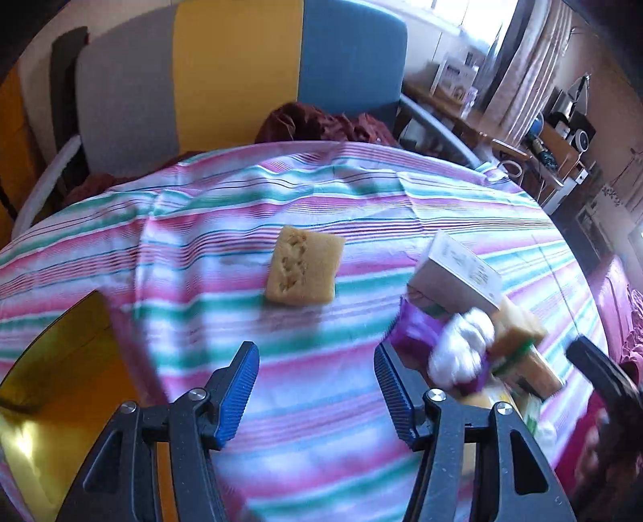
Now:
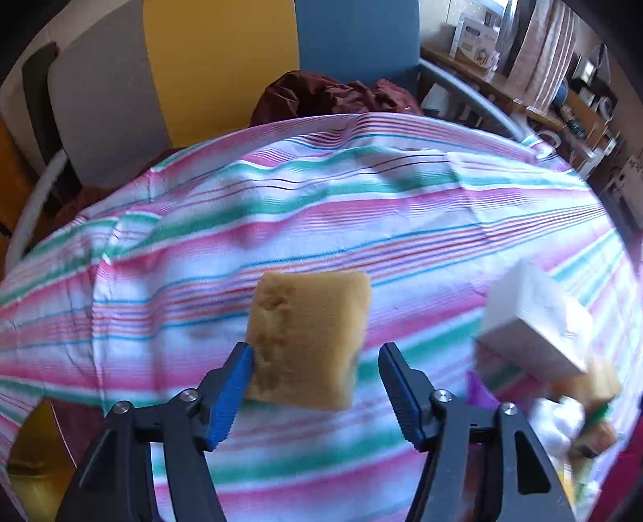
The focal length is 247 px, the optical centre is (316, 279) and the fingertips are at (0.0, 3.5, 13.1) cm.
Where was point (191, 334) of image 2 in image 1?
[222, 261]
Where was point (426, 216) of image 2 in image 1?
[377, 210]
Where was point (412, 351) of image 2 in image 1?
[364, 283]
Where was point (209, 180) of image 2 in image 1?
[235, 175]
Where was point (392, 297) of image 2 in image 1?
[350, 252]
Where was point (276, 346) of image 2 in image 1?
[295, 264]
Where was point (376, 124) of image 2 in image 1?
[350, 150]
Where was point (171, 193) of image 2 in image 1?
[195, 183]
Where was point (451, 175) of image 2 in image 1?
[399, 186]
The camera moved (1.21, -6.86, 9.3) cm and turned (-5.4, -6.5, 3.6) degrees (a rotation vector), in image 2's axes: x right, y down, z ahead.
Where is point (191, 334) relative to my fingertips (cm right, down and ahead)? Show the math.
In image 1: (222, 261)
Lens distortion: noticeable, but triangulation still works here
With the camera's turn undone = (222, 261) rotated by (5.4, 6.5, -3.6) degrees = (250, 243)
Shift in y = 243 - 334 = -91 px
Pixels from centre = 243 - 279 = -36 px
Depth = (focal length · move down - pixels from centre · move ahead) / shift = (247 · (-6.86) - (-36) · 9.3) / (-91) = (-1694.42 - (-334.8)) / (-91) = -1359.62 / (-91) = 14.9 cm
Right of the camera ≈ -8.4 cm
Down from the camera ≈ 3.7 cm
Offset = (right, down, depth) - fingertips = (-8.4, 3.7, 14.9) - (0.0, 3.5, 13.1) = (-8.4, 0.2, 1.8) cm
Between the fingers? no
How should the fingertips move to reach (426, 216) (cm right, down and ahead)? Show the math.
In image 1: (377, 210)
Lens distortion: small
With the camera's turn undone = (377, 210) rotated by (5.4, 6.5, -3.6) degrees = (405, 176)
Shift in y = 176 - 216 = -40 px
Pixels from centre = 176 - 279 = -103 px
Depth = (focal length · move down - pixels from centre · move ahead) / shift = (247 · (-6.86) - (-103) · 9.3) / (-40) = (-1694.42 - (-957.9)) / (-40) = -736.52 / (-40) = 18.4 cm
Right of the camera ≈ 9.1 cm
Down from the camera ≈ -5.2 cm
Offset = (right, down, depth) - fingertips = (9.1, -5.2, 18.4) - (0.0, 3.5, 13.1) = (9.1, -8.7, 5.3) cm
Between the fingers? no
